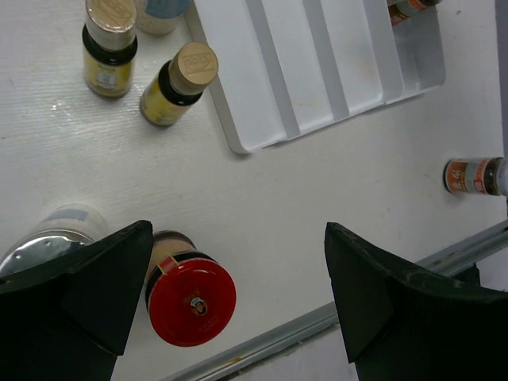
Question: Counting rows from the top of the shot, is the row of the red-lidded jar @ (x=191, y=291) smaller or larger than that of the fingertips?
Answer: The row number is larger for the red-lidded jar @ (x=191, y=291).

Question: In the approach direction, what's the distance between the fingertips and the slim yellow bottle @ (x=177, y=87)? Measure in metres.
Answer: Close to 0.11 metres.

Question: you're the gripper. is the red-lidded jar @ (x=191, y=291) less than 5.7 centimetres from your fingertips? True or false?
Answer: False.

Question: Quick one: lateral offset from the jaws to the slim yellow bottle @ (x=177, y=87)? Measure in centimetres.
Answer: About 4 centimetres left.

